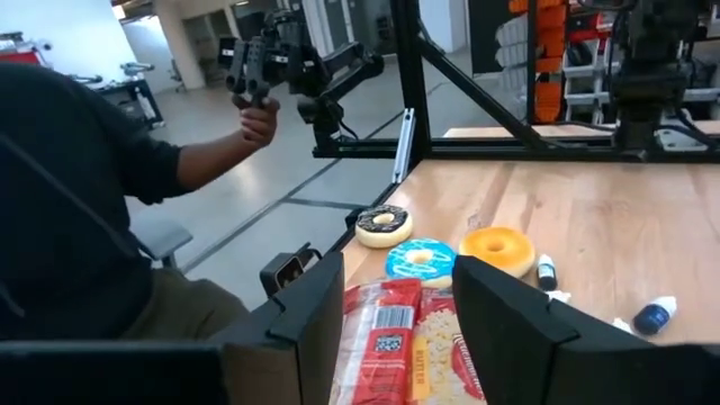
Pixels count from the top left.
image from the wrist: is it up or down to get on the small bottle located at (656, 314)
down

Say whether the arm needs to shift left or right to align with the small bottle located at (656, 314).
right

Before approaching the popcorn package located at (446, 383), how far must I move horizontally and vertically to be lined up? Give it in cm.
right by 5.4, down by 17.1

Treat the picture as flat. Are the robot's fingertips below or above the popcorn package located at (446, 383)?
above

